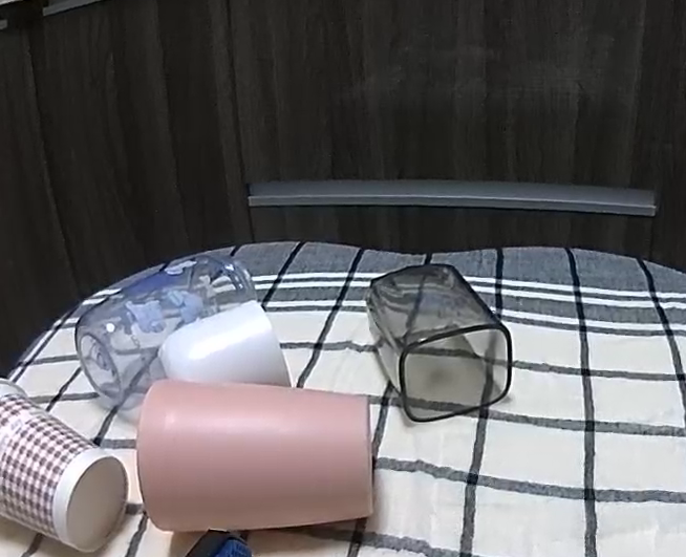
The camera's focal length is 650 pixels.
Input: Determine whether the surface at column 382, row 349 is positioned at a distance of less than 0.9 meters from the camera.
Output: Yes
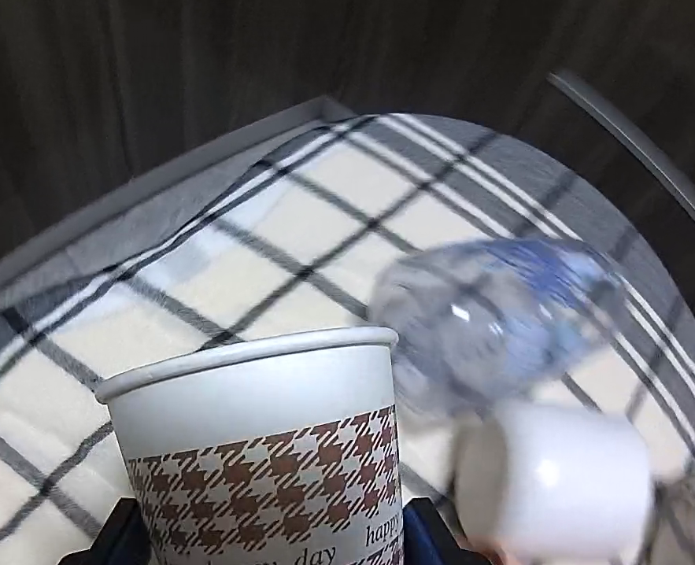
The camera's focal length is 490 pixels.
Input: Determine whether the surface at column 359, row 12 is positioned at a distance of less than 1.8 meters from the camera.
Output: Yes
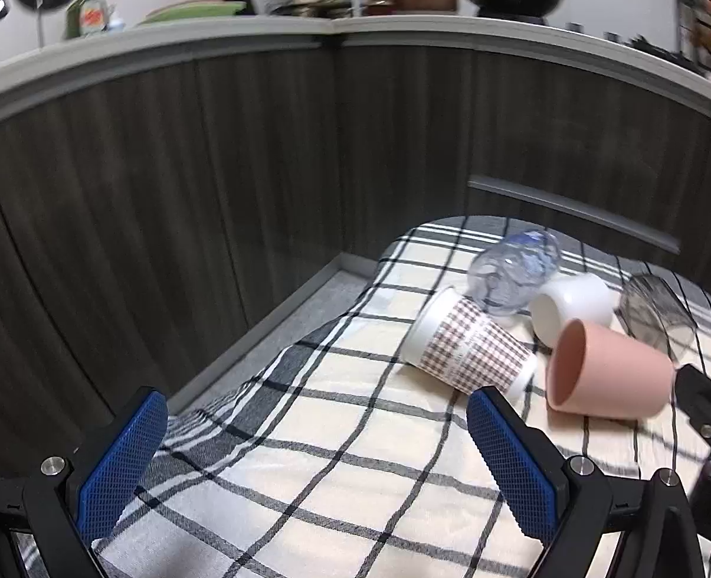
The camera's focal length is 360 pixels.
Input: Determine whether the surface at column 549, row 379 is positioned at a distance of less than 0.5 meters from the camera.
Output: Yes
